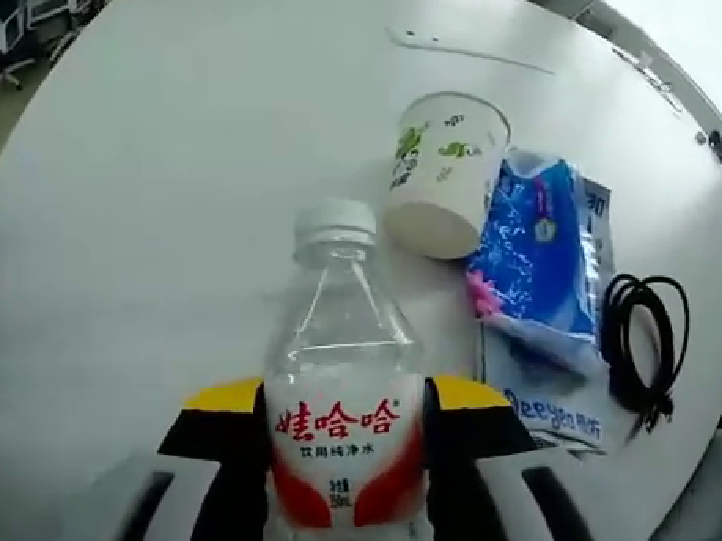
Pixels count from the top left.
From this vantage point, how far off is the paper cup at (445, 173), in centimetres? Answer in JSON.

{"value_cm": 15.1}

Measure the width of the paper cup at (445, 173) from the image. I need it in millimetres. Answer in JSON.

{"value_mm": 52}

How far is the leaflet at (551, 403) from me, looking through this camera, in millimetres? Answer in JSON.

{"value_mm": 132}

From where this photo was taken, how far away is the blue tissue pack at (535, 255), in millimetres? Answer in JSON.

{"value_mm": 171}

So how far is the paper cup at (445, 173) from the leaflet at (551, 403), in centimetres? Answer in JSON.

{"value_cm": 13.2}

